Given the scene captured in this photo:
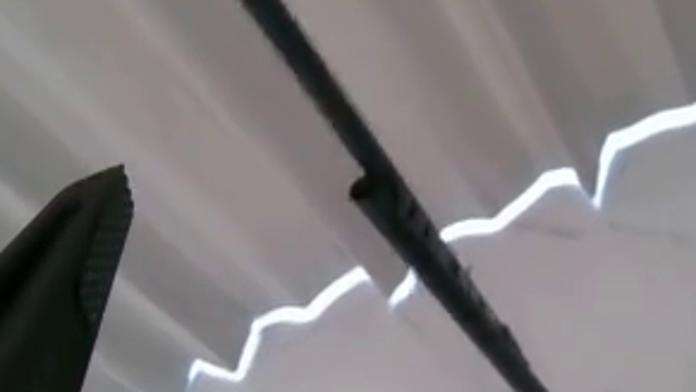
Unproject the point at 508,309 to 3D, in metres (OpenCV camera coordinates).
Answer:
(0.271, 0.194, 1.308)

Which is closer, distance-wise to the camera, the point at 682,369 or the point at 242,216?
the point at 682,369

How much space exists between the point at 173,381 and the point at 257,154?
56.4 centimetres

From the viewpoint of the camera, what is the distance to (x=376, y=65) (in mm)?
1262

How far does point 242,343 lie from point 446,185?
53.2cm

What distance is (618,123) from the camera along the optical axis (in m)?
1.399

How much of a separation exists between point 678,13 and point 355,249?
2.251 feet

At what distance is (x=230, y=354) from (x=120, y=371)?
0.707 feet

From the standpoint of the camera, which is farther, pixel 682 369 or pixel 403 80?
pixel 403 80

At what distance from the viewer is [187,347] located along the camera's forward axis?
1562 millimetres

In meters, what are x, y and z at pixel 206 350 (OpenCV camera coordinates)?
(-0.282, 0.309, 1.546)

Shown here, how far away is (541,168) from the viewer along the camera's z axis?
1428mm

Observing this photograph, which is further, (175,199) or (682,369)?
(175,199)

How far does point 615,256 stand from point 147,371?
0.925 meters

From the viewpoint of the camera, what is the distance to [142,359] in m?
1.540

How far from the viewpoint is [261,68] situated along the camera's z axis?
48.11 inches

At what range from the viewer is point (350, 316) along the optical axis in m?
1.494

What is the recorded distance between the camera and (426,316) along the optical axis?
4.571 feet

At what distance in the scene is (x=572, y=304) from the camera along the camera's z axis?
1.252m

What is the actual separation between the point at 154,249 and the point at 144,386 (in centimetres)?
32.7

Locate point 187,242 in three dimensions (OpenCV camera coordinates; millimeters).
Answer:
(-292, 86, 1419)
